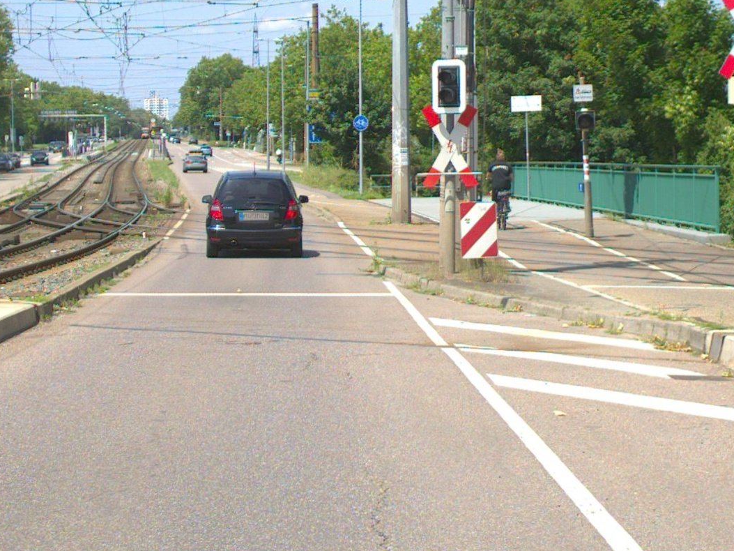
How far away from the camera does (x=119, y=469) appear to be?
505 inches

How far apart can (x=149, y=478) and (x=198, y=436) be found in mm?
2064

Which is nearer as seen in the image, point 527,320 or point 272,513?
point 272,513

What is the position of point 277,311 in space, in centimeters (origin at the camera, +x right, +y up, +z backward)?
(-105, -42, -2812)

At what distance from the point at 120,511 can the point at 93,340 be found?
40.0 ft

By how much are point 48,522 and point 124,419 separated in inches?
176

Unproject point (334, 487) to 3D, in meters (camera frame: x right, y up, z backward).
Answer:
(-0.16, -1.07, -12.15)

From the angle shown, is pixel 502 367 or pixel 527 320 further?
pixel 527 320

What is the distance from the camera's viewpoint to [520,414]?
52.2 feet

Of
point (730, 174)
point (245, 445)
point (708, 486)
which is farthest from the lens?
point (730, 174)

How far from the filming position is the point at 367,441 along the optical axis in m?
14.1

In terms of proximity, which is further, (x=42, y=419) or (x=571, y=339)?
(x=571, y=339)

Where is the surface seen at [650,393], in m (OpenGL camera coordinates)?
(2.07, -0.86, -17.51)

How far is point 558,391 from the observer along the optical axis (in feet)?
57.9

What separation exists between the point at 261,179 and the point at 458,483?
3050cm

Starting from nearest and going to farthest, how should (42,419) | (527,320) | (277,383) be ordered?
(42,419) → (277,383) → (527,320)

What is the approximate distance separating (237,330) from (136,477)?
40.8 feet

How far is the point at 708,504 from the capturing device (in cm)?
1153

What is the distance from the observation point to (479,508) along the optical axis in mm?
11257

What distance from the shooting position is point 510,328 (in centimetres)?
2515

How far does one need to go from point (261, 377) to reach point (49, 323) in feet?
23.1

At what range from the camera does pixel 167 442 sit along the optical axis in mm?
14025

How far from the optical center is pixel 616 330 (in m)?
24.8
